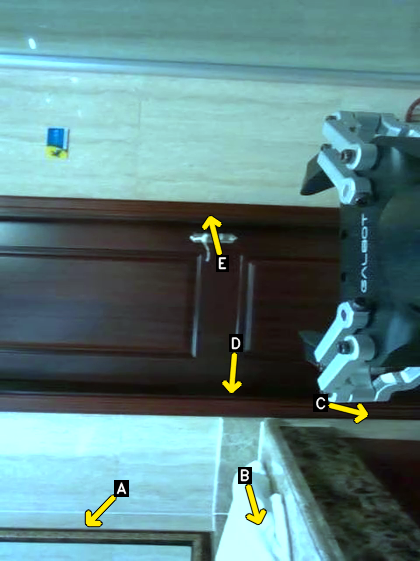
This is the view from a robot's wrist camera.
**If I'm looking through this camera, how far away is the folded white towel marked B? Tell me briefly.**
I'd estimate 0.780 m.

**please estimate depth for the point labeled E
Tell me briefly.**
Depth: 1.131 m.

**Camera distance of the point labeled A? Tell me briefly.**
Its depth is about 1.076 m.

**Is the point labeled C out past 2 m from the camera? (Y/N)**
N

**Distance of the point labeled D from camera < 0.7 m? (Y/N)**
N

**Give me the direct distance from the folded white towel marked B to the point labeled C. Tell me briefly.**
Somewhere around 0.494 m.

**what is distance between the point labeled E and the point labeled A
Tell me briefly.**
About 1.211 m, straight-line.

